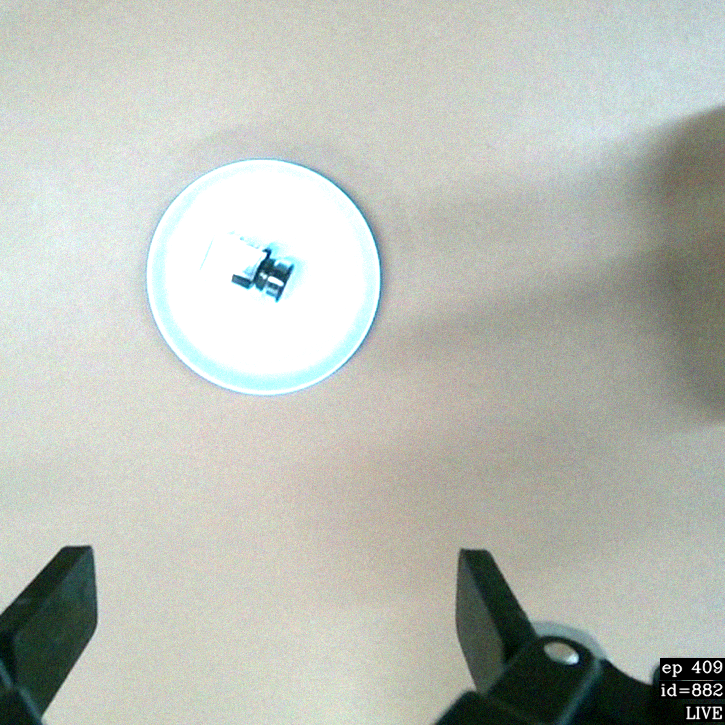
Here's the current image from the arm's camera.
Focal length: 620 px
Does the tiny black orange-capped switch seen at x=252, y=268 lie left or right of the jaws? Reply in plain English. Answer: Left, as far as I can tell.
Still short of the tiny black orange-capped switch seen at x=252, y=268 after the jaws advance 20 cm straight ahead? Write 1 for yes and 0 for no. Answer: 1
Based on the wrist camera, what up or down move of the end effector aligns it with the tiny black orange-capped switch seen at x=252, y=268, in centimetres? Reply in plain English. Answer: 9.9 cm up in the tool frame.
